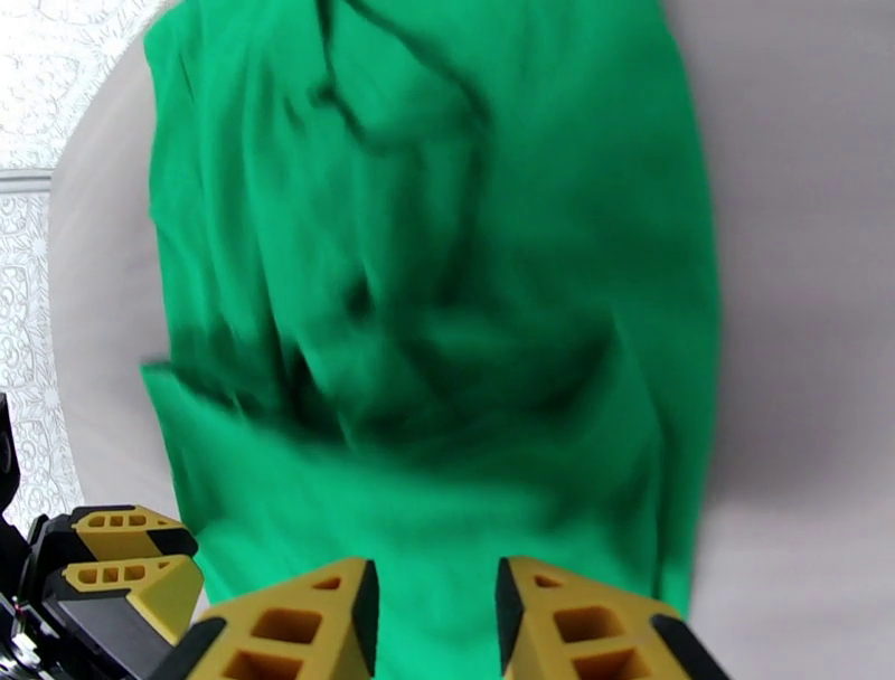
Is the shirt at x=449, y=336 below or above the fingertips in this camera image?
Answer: Above.
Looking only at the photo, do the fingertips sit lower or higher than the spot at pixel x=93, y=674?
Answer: Higher.
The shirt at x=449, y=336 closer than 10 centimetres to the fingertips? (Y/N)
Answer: Y.
